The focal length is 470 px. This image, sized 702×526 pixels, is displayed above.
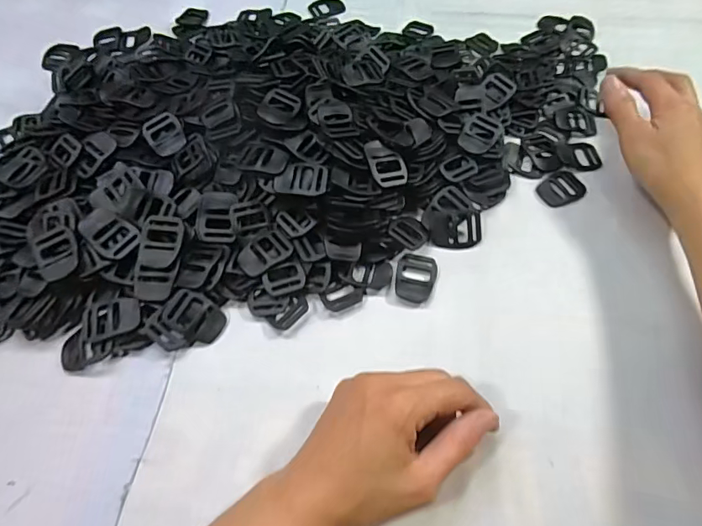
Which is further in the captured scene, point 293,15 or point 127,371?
point 293,15

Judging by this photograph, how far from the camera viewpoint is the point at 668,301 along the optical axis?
1.080 feet

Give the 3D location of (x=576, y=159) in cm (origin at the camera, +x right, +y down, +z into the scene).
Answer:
(19.3, -8.9, 39.8)

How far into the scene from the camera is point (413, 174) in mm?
352

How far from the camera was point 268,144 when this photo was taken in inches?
14.21

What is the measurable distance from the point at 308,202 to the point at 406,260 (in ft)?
0.279

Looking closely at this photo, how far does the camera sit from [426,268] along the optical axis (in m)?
0.348

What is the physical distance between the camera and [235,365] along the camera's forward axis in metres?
0.317

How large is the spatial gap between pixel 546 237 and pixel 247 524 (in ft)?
0.927

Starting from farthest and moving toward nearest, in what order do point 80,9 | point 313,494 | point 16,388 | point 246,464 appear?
point 80,9 > point 16,388 > point 246,464 > point 313,494

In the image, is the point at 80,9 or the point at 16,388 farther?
the point at 80,9

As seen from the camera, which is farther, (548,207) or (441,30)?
(441,30)

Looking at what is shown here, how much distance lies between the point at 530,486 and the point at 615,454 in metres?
0.058

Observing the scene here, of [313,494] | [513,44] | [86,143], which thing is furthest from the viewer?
[513,44]

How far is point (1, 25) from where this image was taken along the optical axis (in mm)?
520

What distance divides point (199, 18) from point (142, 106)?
17.6 centimetres

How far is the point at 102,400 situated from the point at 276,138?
0.715 feet

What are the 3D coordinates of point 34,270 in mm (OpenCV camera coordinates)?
(-218, 5, 329)

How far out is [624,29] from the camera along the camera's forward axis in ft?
1.594

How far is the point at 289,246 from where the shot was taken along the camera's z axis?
0.343 meters

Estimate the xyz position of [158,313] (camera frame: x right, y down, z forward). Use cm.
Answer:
(-13.0, 3.4, 32.0)

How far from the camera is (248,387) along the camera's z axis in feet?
1.012

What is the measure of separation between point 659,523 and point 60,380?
375 mm
